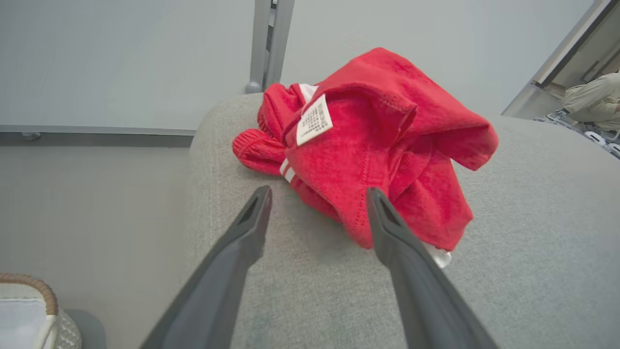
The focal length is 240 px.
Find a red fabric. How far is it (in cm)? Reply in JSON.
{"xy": [405, 127], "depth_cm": 14.4}
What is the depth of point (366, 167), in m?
0.149
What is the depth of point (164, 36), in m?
0.491
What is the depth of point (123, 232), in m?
0.501
